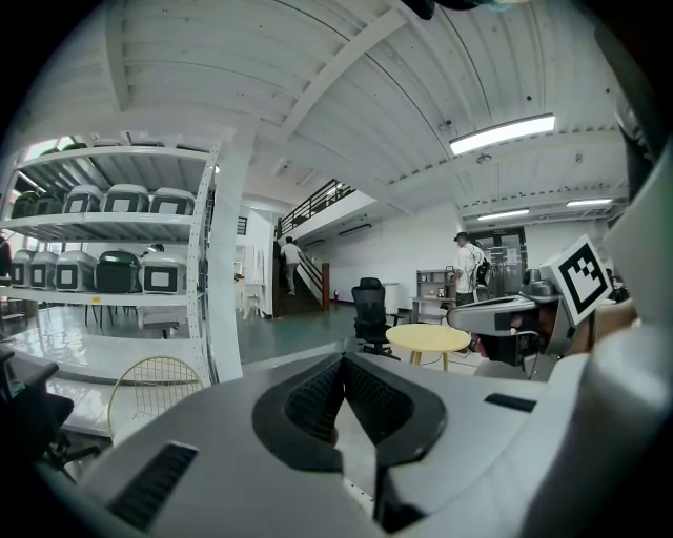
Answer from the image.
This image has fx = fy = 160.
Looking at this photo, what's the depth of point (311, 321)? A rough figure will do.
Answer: 304 cm
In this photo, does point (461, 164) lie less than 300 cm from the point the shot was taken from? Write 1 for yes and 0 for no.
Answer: 1
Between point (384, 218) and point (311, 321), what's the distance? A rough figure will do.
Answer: 324 cm
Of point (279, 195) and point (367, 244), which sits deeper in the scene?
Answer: point (279, 195)
